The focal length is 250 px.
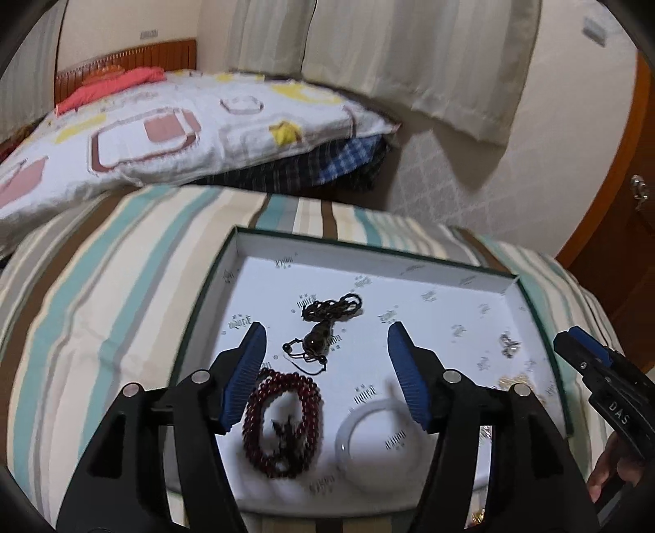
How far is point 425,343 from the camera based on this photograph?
20.3 cm

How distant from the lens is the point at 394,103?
0.753 m

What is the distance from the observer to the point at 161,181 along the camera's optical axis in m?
0.369

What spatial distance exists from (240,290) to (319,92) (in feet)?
2.861

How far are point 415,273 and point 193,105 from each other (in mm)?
654

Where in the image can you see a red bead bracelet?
(283,414)

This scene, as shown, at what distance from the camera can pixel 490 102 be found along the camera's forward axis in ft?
1.528

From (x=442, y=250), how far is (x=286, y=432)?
0.268 m

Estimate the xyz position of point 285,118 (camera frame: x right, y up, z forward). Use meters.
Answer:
(-0.107, 0.375, 0.565)

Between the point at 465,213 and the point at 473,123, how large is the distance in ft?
1.094

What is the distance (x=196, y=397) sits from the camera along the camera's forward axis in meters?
0.062

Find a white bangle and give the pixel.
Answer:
[377, 443]

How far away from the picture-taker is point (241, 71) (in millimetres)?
1027

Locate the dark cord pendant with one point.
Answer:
[319, 332]

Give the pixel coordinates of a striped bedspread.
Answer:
(102, 287)

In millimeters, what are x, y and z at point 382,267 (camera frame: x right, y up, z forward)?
(54, -3, 242)

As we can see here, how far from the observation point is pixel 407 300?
23.5 centimetres

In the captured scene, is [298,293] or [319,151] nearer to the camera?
[298,293]

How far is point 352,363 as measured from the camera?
180 millimetres

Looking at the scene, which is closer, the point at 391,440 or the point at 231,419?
the point at 231,419

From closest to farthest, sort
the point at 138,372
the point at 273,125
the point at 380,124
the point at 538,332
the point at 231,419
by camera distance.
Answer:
the point at 231,419 < the point at 138,372 < the point at 538,332 < the point at 273,125 < the point at 380,124

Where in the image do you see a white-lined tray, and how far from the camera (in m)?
(367, 253), 0.232 m
